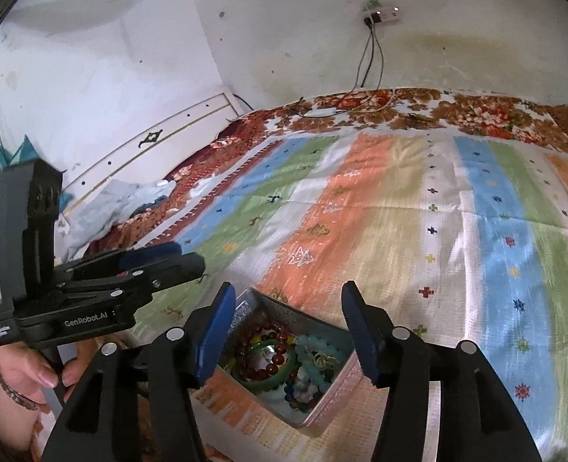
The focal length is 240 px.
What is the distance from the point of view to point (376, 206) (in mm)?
416

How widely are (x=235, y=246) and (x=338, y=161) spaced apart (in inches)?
14.01

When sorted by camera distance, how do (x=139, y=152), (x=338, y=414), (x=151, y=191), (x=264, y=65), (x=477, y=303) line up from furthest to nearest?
(x=264, y=65) > (x=139, y=152) > (x=151, y=191) > (x=477, y=303) > (x=338, y=414)

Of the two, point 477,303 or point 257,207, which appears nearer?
point 477,303

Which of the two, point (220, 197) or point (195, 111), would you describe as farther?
point (195, 111)

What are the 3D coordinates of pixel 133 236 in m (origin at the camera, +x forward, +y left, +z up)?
(0.585, 0.430, -0.015)

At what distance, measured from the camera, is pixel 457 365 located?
2.30 inches

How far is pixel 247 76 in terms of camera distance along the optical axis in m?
1.180

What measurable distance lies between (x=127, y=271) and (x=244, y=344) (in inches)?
6.36

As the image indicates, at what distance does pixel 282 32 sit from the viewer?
913mm

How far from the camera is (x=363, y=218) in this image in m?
0.402

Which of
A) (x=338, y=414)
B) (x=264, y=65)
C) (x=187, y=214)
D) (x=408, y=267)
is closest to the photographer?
(x=338, y=414)

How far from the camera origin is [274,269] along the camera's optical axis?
1.194 feet

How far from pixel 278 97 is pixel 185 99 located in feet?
1.704

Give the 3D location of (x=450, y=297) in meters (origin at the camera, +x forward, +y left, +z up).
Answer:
(0.232, -0.202, -0.082)

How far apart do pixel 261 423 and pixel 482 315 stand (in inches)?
10.81

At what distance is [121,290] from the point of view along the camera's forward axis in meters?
0.104

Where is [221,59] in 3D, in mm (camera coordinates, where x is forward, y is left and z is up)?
(1156, 391, 1049)

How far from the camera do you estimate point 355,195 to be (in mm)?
463

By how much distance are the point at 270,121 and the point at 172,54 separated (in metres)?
0.717

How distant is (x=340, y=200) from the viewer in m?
0.466

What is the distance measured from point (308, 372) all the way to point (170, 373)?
19.3cm

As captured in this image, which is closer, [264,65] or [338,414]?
[338,414]
